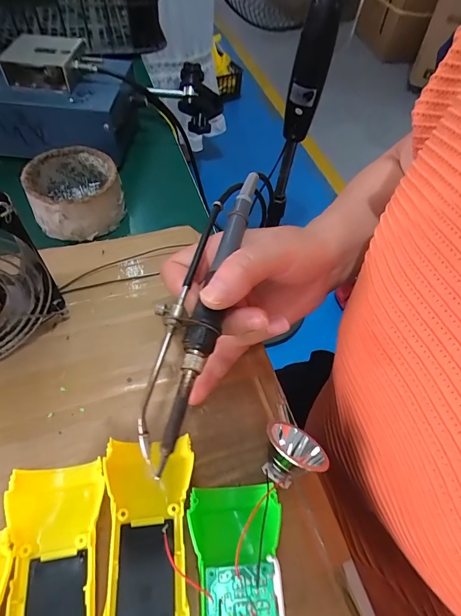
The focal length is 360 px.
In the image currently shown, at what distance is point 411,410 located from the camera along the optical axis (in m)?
0.20

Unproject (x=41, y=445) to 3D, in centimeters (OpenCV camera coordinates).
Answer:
(-12.7, 9.2, 24.3)

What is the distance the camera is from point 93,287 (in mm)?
317

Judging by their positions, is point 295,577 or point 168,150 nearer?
point 295,577

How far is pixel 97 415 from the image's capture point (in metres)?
0.26

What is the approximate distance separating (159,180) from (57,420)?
32.0 centimetres

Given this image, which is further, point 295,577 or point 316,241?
point 316,241

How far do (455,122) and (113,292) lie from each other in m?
0.27

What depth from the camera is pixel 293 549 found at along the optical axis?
0.724ft

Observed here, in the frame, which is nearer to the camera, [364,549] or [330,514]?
[330,514]

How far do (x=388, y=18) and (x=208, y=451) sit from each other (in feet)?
7.88

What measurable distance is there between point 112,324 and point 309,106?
1.863 ft

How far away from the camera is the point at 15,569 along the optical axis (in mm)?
189

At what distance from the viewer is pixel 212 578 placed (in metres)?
0.19

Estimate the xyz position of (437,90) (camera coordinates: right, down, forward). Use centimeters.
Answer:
(13.9, -14.7, 24.4)

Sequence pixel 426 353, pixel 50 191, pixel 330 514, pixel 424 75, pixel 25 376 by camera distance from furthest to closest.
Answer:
pixel 424 75
pixel 50 191
pixel 25 376
pixel 330 514
pixel 426 353

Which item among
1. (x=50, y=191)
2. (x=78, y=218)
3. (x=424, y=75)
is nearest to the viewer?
(x=78, y=218)

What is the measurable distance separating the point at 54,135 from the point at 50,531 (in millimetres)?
381

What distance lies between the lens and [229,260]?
0.715 ft

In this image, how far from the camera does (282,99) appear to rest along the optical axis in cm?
157.9

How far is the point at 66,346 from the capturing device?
11.25 inches

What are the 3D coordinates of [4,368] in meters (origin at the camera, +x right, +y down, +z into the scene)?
(-0.169, 0.045, 0.271)

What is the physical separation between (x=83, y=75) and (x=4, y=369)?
329 mm
